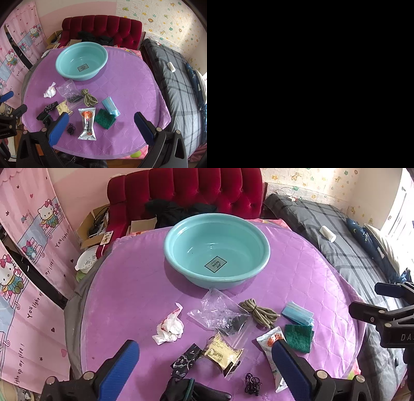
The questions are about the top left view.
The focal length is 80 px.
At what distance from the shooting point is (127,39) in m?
0.990

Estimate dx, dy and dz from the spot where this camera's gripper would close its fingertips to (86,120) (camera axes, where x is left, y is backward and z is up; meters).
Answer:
(0.065, -0.168, -0.086)

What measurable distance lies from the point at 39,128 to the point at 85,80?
1.229 feet

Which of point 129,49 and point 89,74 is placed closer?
point 89,74

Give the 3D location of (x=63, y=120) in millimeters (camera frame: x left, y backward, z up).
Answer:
(52, -92, -41)

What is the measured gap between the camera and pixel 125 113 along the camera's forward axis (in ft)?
1.080

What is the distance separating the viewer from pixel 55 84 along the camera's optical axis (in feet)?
1.155

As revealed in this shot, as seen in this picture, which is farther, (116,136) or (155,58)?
(155,58)

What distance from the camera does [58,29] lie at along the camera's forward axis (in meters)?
1.005

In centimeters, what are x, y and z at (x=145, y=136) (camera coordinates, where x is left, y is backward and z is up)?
(-5.2, -7.3, -5.6)

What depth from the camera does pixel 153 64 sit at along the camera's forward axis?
2.949 ft

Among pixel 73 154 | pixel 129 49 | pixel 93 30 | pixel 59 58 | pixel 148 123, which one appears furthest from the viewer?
pixel 93 30

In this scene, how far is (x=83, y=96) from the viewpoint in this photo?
14.40 inches

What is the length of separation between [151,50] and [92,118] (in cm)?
121.1

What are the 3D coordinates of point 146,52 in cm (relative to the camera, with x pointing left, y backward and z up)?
(-73.9, -107.9, 63.1)

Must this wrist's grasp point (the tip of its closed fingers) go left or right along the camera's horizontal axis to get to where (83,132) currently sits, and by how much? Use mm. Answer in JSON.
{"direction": "left", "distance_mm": 76}

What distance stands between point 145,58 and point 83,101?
124.4 centimetres

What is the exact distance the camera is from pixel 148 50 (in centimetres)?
97.8

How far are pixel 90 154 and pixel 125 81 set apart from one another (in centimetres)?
39.0

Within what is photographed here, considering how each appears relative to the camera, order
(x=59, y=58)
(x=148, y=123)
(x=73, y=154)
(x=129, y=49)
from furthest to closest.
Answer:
(x=129, y=49)
(x=59, y=58)
(x=73, y=154)
(x=148, y=123)

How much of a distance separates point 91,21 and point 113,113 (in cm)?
121.4

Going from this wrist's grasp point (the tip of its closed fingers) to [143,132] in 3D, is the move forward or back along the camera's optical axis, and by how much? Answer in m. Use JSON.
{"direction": "back", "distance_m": 0.051}

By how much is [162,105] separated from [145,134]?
0.360 metres

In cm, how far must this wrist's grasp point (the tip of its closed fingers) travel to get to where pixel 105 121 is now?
20.2

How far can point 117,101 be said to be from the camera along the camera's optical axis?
0.356m

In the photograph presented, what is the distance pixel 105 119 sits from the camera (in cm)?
31.1

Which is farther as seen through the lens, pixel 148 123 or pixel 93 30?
pixel 93 30
